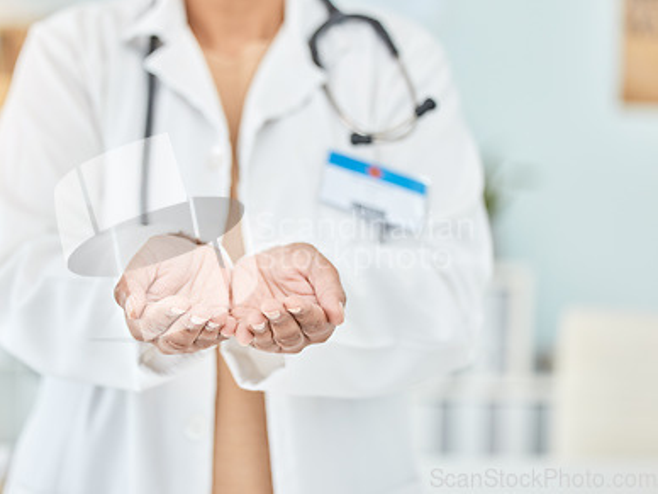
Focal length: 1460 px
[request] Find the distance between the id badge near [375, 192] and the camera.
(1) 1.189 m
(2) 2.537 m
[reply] 1
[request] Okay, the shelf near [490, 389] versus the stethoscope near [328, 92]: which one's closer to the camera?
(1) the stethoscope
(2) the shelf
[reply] 1
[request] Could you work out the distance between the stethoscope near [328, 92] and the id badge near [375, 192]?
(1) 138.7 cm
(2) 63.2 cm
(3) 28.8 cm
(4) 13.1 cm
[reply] 4
